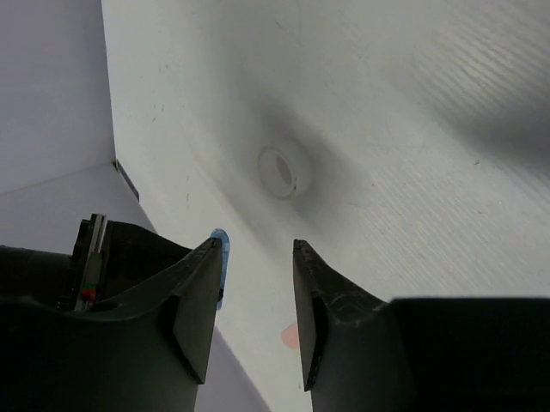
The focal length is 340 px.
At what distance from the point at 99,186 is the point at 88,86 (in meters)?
0.24

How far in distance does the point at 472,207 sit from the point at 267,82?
185mm

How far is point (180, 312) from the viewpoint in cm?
8.4

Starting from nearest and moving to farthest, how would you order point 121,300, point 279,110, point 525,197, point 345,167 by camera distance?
point 121,300 → point 525,197 → point 345,167 → point 279,110

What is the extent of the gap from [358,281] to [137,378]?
10.07 inches

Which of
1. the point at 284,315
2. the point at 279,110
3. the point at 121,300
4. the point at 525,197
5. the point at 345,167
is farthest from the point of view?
the point at 284,315

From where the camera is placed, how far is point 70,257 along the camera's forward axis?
231 millimetres

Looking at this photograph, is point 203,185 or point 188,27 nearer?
point 188,27

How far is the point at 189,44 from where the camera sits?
35.8 centimetres

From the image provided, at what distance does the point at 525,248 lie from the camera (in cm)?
18.2

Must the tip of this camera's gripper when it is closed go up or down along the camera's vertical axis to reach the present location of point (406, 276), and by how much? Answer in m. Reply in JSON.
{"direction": "down", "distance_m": 0.034}

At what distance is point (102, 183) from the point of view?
79.7 cm

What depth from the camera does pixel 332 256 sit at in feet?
1.01

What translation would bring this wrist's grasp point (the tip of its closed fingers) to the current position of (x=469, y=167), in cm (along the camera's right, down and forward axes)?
(11.9, -4.0, 3.9)

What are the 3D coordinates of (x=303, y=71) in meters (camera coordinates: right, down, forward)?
(0.027, -0.104, 0.254)

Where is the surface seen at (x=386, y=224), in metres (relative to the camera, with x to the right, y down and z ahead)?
(0.087, 0.011, 0.249)

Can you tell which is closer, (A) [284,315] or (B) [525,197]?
(B) [525,197]

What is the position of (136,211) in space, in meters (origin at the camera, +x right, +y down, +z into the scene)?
(-0.306, 0.006, 0.779)

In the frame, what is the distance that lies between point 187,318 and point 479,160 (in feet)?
0.57

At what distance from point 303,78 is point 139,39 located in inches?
11.80

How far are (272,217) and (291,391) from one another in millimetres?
290

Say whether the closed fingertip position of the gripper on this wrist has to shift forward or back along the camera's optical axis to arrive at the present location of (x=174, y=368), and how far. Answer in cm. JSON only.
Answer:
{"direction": "back", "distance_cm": 6.9}

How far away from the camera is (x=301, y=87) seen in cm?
26.2

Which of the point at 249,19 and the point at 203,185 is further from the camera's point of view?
the point at 203,185

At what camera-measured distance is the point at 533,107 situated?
15.7 centimetres

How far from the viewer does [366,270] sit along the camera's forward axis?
11.11 inches

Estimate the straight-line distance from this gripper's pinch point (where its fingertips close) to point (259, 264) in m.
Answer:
0.28
